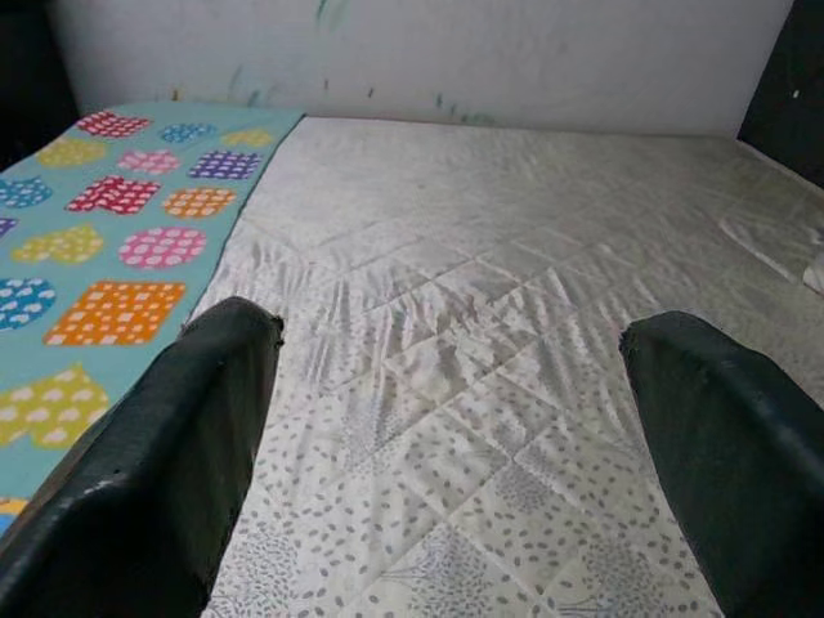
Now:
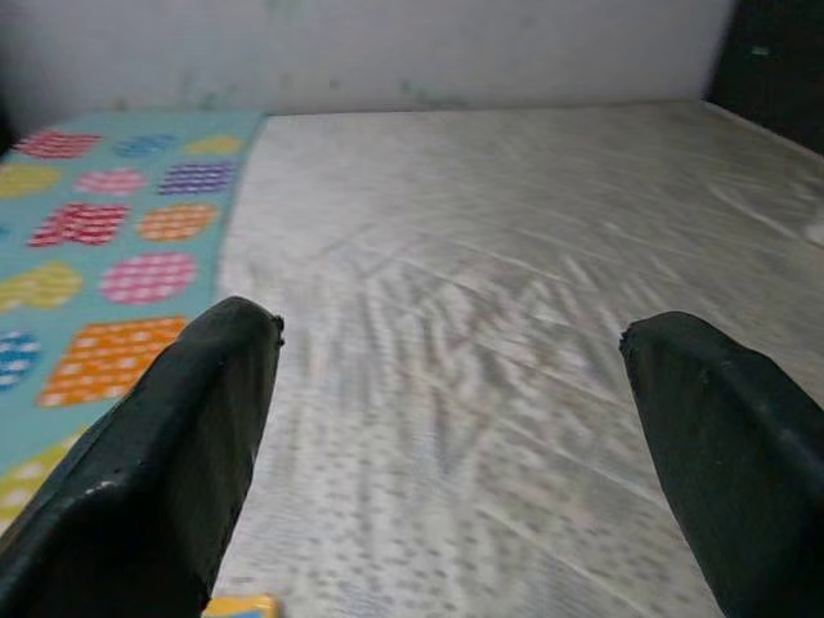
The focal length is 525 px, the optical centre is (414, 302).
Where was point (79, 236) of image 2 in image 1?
[110, 205]
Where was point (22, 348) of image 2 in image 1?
[40, 294]
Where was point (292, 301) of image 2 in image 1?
[284, 282]
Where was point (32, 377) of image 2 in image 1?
[42, 319]
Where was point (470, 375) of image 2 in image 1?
[427, 365]
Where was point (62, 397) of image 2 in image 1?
[64, 338]
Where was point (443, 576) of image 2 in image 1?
[353, 532]
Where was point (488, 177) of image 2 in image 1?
[497, 191]
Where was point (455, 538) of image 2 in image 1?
[371, 502]
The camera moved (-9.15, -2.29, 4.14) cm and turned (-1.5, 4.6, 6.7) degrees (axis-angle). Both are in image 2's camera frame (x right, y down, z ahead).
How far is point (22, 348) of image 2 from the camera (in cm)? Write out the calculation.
Same point in image 1: (40, 294)
Lens distortion: small
Corrected for the turn = (40, 294) rotated by (1.5, -4.6, -6.7) degrees = (-26, 328)
Disparity in x = -26 - 22 = -48 px
Pixels from centre = -26 - 414 = -440 px
Depth = (focal length · move right - pixels from centre · move ahead) / disparity = (525 · (-9.15) - (-440) · 4.14) / (-48) = (-4803.75 - (-1821.6)) / (-48) = -2982.15 / (-48) = 62.1 cm
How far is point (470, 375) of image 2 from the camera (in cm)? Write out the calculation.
Same point in image 1: (427, 365)
Lens distortion: small
Corrected for the turn = (427, 365) rotated by (1.5, -4.6, -6.7) degrees = (391, 352)
Disparity in x = 391 - 470 = -79 px
Pixels from centre = 391 - 414 = -23 px
Depth = (focal length · move right - pixels from centre · move ahead) / disparity = (525 · (-9.15) - (-23) · 4.14) / (-79) = (-4803.75 - (-95.22)) / (-79) = -4708.53 / (-79) = 59.6 cm
